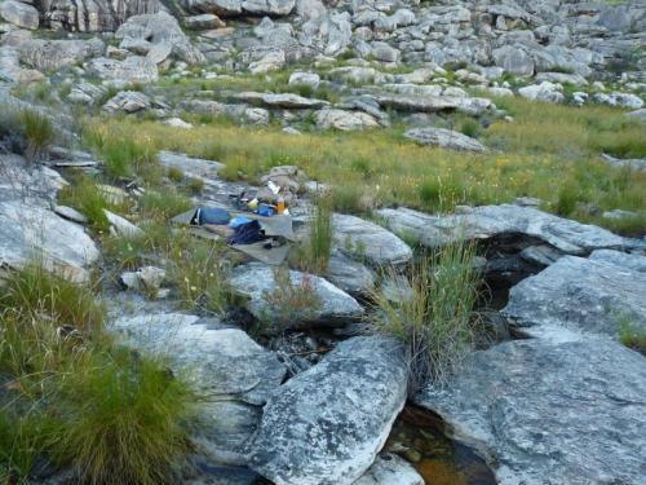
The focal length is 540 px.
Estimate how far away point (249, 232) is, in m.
5.000
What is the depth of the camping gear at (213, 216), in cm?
529.7
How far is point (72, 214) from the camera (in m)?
4.516
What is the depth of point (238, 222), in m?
5.273
